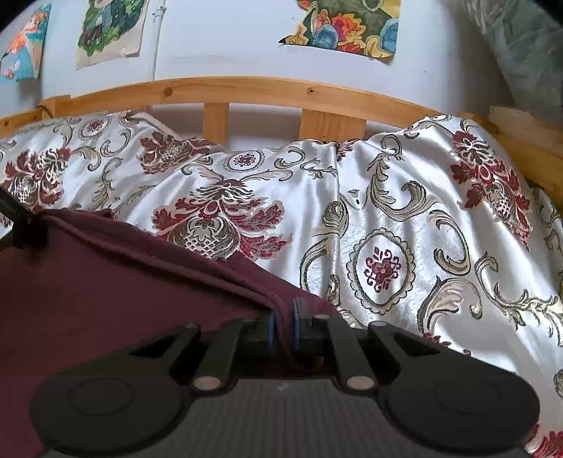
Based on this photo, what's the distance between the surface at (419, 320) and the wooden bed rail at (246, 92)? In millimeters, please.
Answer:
Around 455 millimeters
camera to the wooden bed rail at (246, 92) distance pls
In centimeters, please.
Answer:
Around 42 centimeters
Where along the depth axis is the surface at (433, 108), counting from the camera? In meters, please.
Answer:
Around 0.44 meters
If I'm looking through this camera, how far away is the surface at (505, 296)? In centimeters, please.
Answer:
Around 16 centimeters
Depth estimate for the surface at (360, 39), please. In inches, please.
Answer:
Around 16 inches
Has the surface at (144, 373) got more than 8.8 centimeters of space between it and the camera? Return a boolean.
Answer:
False
